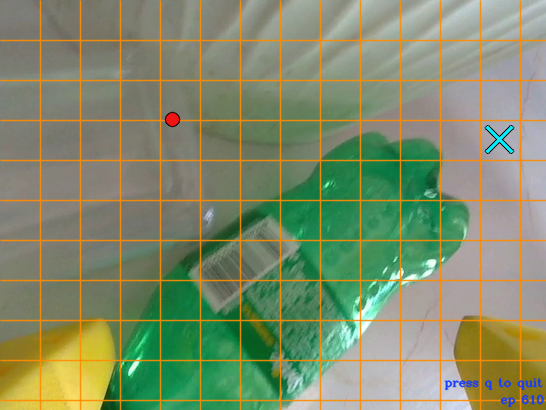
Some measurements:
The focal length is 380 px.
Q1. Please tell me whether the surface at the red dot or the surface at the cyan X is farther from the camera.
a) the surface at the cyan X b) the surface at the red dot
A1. a) the surface at the cyan X

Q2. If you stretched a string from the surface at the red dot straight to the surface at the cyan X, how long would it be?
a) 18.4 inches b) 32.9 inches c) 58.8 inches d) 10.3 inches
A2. d) 10.3 inches

